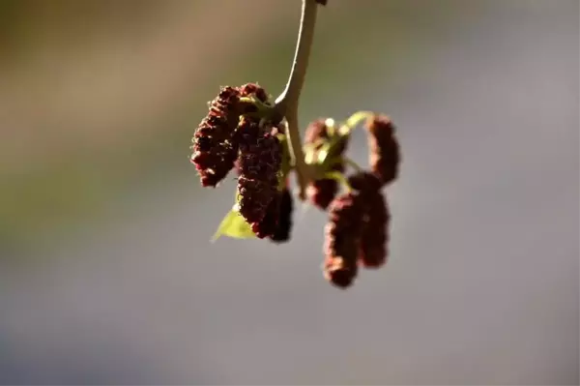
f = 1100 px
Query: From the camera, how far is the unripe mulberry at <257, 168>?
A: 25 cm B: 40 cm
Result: A
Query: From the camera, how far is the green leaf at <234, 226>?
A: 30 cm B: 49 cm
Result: A
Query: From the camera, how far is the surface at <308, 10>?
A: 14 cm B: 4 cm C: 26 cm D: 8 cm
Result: C
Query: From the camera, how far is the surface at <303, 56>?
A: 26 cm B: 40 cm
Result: A
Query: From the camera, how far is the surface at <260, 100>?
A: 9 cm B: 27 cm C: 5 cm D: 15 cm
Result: B
